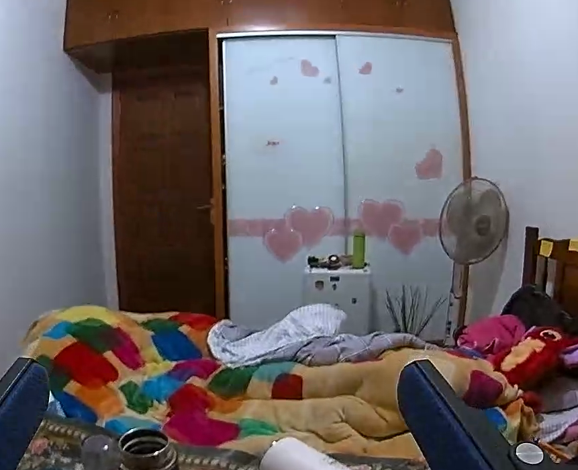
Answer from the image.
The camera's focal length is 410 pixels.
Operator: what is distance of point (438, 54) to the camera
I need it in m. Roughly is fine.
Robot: 2.3
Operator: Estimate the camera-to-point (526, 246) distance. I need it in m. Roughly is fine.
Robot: 1.6
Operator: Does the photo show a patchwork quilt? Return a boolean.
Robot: True
